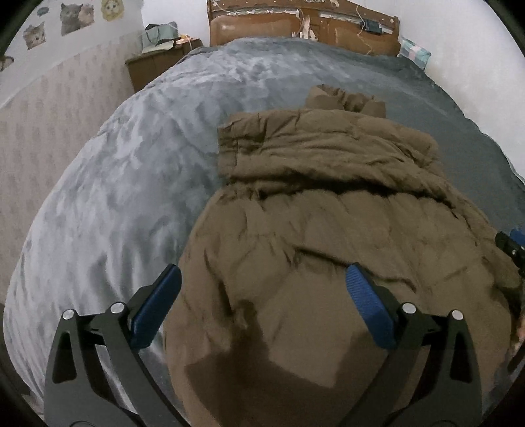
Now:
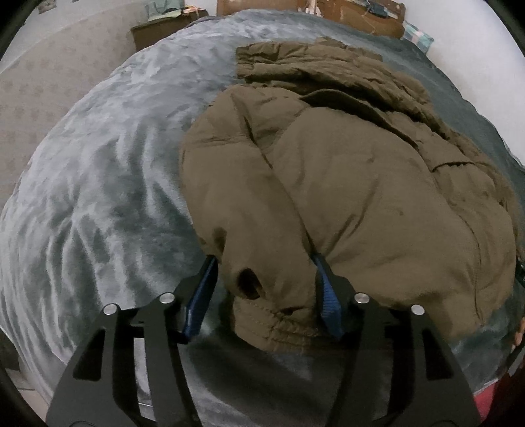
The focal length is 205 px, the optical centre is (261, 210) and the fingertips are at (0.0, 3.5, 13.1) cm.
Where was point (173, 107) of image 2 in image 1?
[154, 220]
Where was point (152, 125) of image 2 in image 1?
[135, 250]
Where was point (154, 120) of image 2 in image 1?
[137, 241]
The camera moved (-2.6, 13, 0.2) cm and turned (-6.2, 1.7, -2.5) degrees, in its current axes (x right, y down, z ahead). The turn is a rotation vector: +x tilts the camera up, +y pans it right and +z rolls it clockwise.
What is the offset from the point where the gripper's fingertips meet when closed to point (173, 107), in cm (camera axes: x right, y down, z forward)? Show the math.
In image 1: (154, 220)
Lens distortion: too large to triangulate
Depth by eye ≈ 25.0 cm
Right of the camera ≈ -12.9 cm
Down from the camera ≈ -15.0 cm
Offset = (right, down, depth) - fingertips = (-12.9, -15.0, 25.0) - (0.0, 3.5, 13.1) = (-12.9, -18.5, 11.9) cm
Between the fingers? no
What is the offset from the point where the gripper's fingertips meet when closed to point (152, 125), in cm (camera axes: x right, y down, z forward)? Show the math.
In image 1: (135, 250)
Lens distortion: too large to triangulate
Depth by eye ≈ 22.7 cm
Right of the camera ≈ -14.6 cm
Down from the camera ≈ -11.3 cm
Offset = (right, down, depth) - fingertips = (-14.6, -11.3, 22.7) - (0.0, 3.5, 13.1) = (-14.6, -14.8, 9.6) cm
Between the fingers? no
